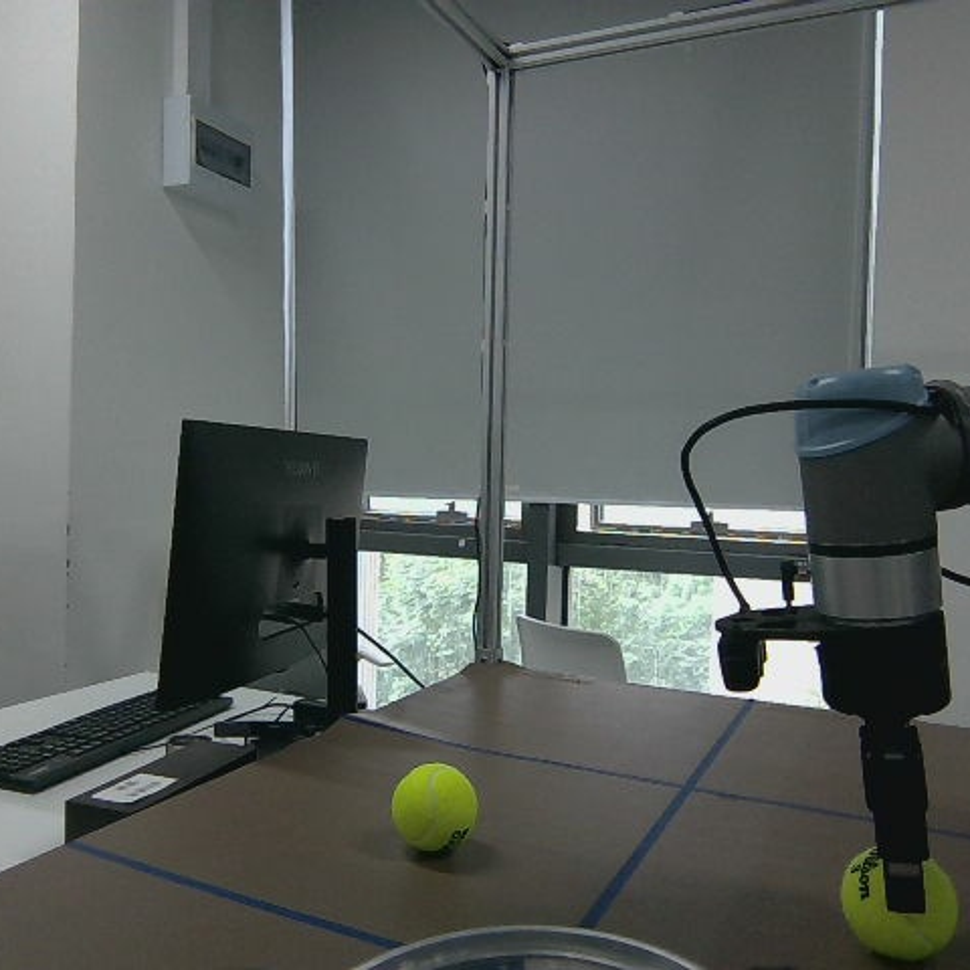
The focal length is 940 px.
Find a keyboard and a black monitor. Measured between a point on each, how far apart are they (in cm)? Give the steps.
Keyboard: at (59, 752), depth ≈ 121.2 cm
Black monitor: at (261, 601), depth ≈ 116.9 cm
Offset in the image plane ≈ 33.6 cm
Depth offset = 121.2 - 116.9 = 4.3 cm
Straight-line distance = √(offset in the image plane² + depth offset²) = √(33.6² + 4.3²) = 33.9 cm
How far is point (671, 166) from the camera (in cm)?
254.8
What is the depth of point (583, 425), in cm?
267.2
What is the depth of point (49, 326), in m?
2.26
